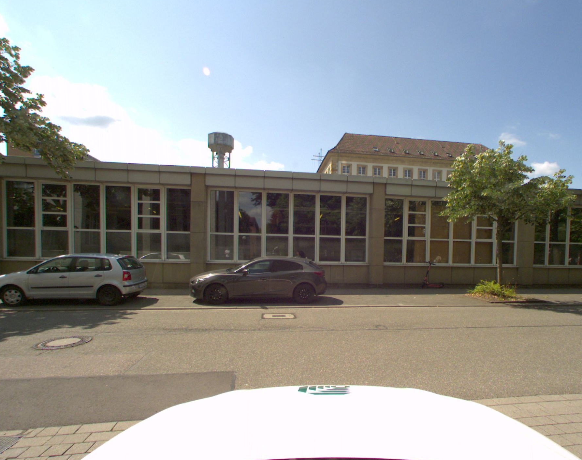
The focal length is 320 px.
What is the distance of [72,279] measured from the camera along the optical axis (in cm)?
940

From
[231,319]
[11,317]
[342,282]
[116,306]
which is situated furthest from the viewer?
[342,282]

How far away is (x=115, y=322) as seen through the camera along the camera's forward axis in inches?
283

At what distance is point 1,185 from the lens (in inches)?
531

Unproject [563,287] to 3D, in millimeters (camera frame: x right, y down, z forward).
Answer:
(13676, 2781, 14405)

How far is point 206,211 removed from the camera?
45.0 ft

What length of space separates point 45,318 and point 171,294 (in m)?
3.97

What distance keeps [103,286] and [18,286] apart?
6.87ft

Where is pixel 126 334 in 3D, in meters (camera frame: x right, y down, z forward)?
(-3.10, 1.99, 6.15)

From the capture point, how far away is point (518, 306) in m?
9.55

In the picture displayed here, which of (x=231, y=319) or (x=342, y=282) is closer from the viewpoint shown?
(x=231, y=319)

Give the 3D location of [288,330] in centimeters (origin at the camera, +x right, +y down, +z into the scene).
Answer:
(-2, 202, 631)

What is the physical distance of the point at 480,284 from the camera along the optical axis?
1165cm

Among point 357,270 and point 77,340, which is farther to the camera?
point 357,270

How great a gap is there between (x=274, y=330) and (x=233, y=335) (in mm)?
903

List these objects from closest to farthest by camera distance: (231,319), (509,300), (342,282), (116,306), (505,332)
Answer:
1. (505,332)
2. (231,319)
3. (116,306)
4. (509,300)
5. (342,282)

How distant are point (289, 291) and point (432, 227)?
860 centimetres

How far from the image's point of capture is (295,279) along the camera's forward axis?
390 inches

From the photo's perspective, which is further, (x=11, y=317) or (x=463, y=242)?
(x=463, y=242)

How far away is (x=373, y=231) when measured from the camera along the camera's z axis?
45.4 ft

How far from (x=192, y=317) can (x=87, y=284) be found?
3676mm

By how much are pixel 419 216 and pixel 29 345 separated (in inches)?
555

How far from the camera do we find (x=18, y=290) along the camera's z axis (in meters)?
9.36
